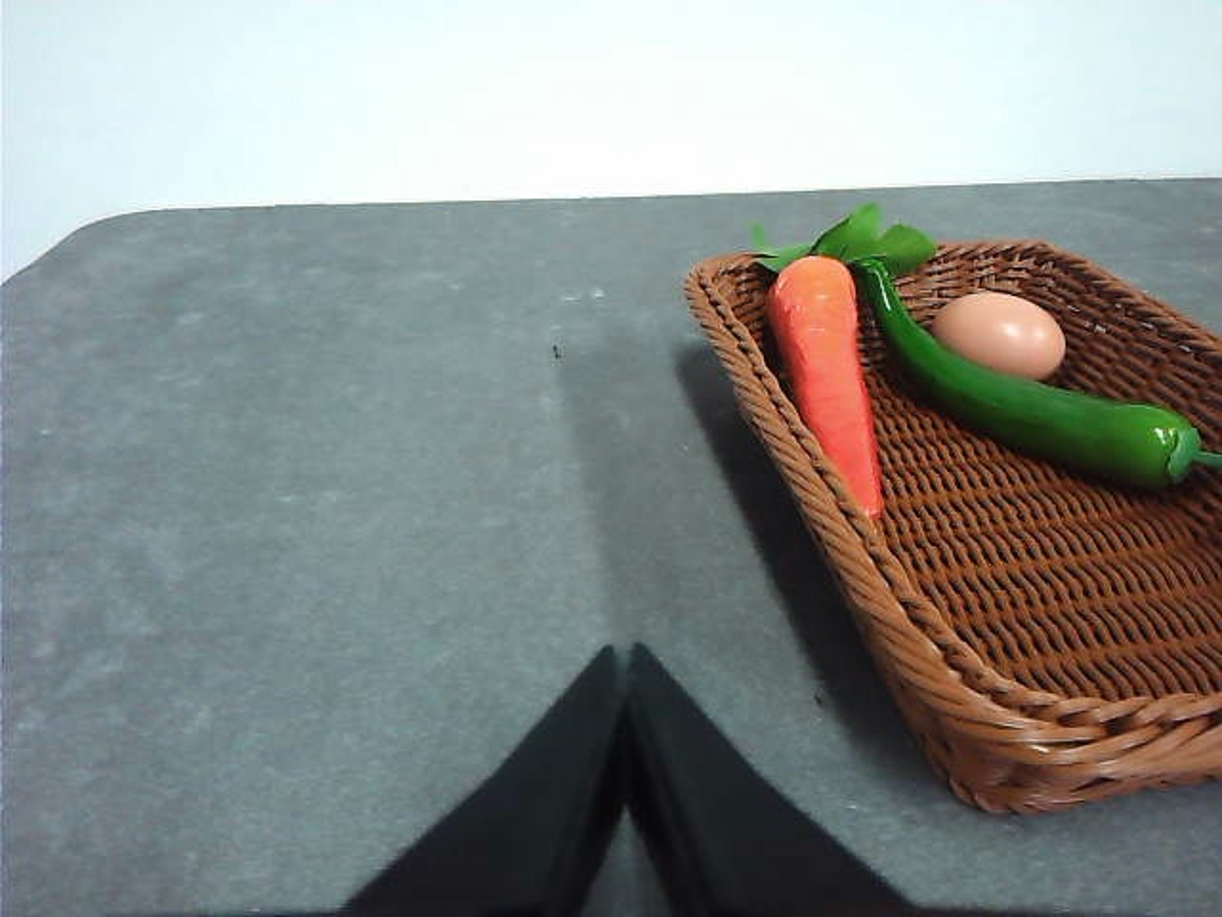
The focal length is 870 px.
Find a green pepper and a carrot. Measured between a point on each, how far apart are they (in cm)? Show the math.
Green pepper: pixel (1127, 444), depth: about 32.6 cm
Carrot: pixel (812, 297), depth: about 38.6 cm
Gap in the image plane: about 12.4 cm
Depth gap = 38.6 - 32.6 = 6.0 cm
Distance = sqrt(gap in the image plane^2 + depth gap^2) = sqrt(12.4^2 + 6.0^2) = 13.8 cm
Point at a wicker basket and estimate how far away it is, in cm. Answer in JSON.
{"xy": [1037, 602], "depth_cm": 29.3}
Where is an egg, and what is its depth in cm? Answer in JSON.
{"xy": [1003, 333], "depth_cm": 39.6}
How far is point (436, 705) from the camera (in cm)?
27.4
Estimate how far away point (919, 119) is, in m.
0.730
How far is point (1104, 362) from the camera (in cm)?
39.3
